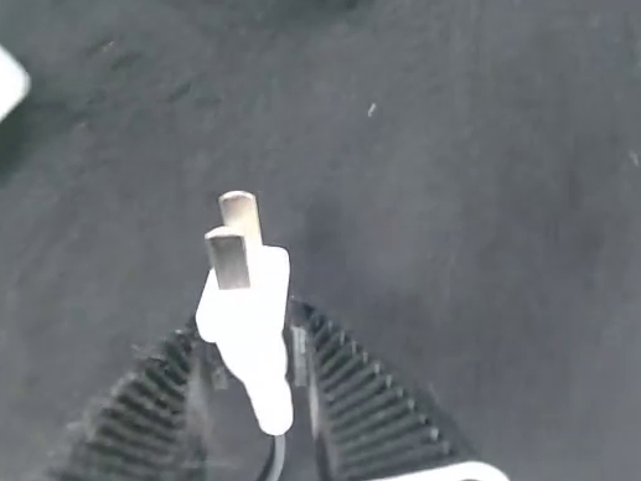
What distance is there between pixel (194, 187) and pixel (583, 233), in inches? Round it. approx. 4in
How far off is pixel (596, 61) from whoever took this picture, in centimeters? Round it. approx. 14cm
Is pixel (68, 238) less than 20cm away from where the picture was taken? yes
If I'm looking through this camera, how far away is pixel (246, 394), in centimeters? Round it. approx. 15cm
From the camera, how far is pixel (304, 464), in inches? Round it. approx. 6in
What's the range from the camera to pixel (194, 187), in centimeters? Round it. approx. 13cm
